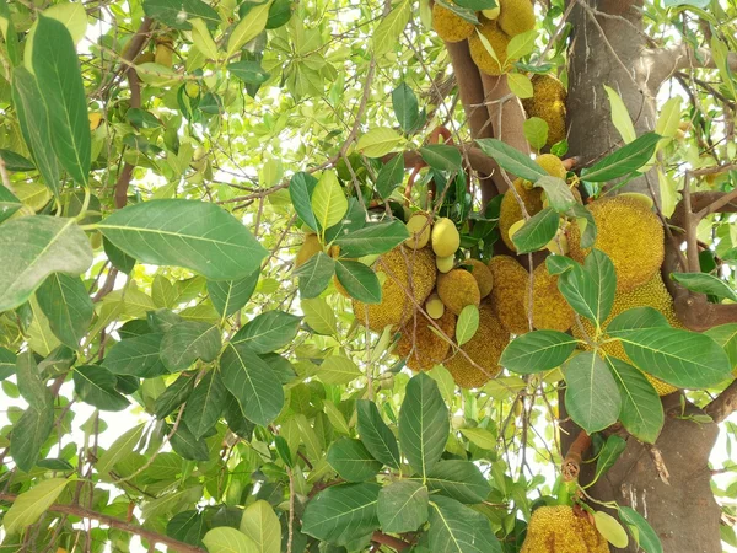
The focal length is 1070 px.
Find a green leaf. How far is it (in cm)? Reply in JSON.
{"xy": [186, 237], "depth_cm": 103.3}
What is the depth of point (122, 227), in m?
1.033
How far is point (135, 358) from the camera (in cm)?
141.1
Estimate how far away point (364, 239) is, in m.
1.378
